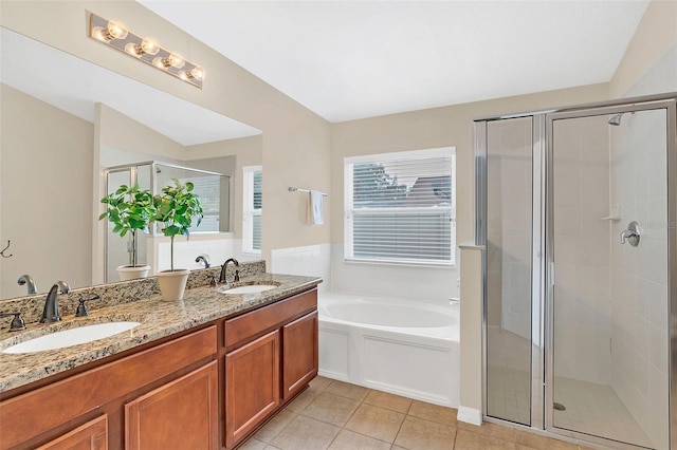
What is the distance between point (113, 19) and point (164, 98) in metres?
0.43

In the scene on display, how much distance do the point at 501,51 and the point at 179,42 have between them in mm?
2166

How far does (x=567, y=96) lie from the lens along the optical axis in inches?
110

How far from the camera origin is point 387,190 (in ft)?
11.8

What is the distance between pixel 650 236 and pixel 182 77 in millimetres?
2958

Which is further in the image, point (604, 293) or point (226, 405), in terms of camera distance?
point (604, 293)

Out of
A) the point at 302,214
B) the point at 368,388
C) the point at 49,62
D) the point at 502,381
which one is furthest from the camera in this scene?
the point at 302,214

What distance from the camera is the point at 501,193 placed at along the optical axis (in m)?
2.06

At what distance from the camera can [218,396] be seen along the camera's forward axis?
1.54 meters

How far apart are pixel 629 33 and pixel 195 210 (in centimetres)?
300

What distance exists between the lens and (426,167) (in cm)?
340

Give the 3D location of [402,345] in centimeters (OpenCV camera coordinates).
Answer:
(47, 89, 233)

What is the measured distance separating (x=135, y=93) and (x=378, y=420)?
8.08 ft

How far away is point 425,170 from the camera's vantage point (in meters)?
3.40

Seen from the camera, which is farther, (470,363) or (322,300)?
(322,300)

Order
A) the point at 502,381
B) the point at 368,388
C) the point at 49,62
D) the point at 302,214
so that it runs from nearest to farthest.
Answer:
the point at 49,62, the point at 502,381, the point at 368,388, the point at 302,214

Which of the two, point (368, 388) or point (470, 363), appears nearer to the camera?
point (470, 363)

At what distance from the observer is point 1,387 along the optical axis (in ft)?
2.69

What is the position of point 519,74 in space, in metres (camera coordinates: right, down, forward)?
(1.47, -1.22, 2.55)

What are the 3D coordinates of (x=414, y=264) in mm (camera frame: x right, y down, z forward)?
(808, 424, 3371)

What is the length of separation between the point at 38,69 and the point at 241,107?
1239 mm

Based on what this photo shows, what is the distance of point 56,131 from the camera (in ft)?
4.68

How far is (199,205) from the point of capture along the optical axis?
82.6 inches
